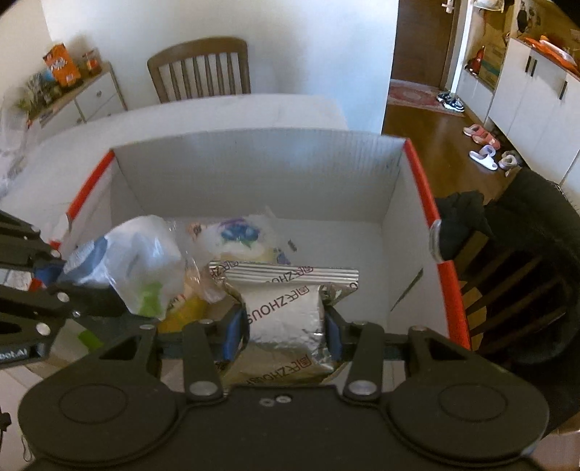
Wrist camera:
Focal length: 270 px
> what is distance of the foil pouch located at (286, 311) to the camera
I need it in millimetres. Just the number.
118
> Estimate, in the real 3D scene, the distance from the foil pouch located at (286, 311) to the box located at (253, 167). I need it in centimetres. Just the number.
14.6
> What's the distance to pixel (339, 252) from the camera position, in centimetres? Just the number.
24.5
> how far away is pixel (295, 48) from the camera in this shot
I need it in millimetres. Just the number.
831
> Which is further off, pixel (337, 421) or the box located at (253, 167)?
box located at (253, 167)
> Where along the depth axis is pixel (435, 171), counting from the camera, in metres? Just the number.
1.382
